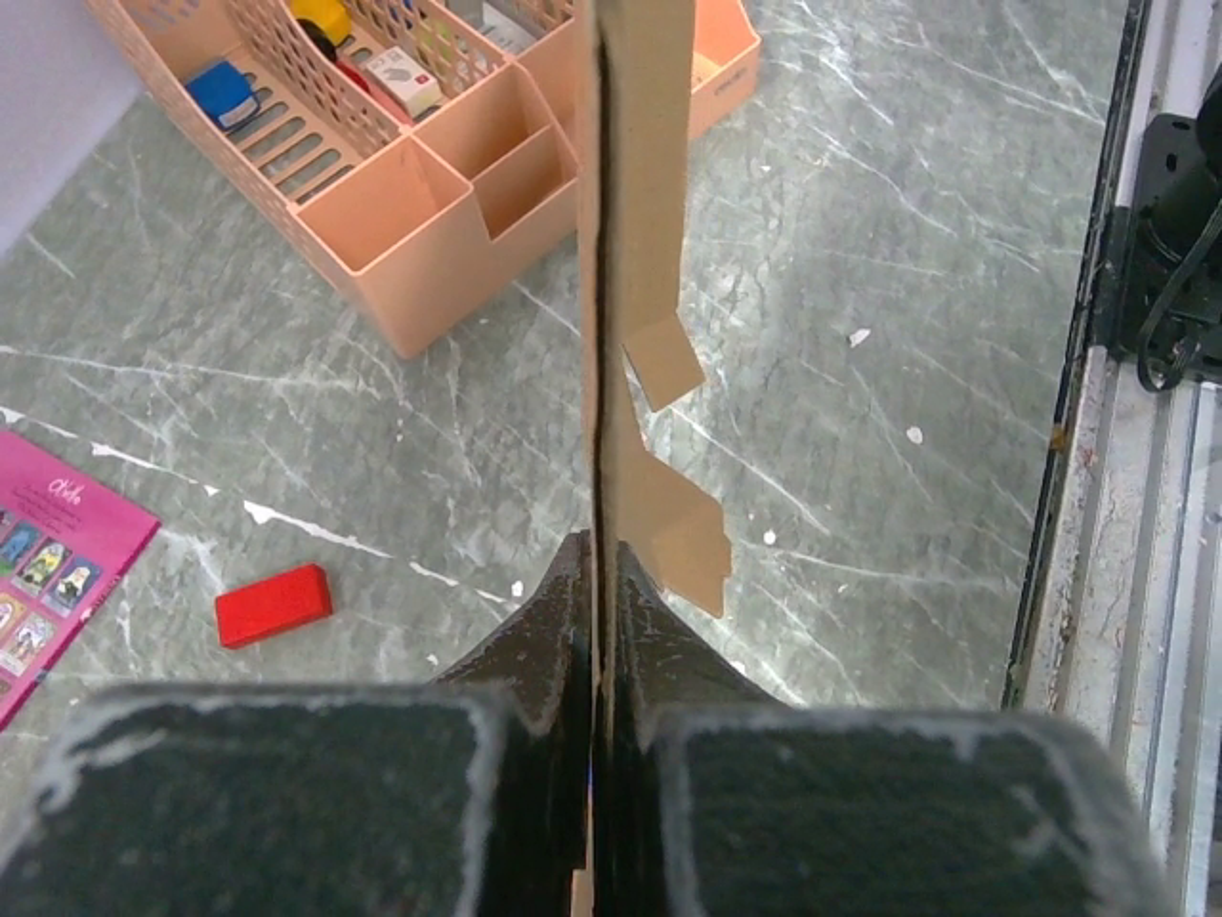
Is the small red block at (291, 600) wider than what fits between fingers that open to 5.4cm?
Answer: no
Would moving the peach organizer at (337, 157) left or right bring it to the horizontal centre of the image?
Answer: right
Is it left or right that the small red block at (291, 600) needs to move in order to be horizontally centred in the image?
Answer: right
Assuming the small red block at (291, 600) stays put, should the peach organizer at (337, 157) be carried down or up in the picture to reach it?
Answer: down
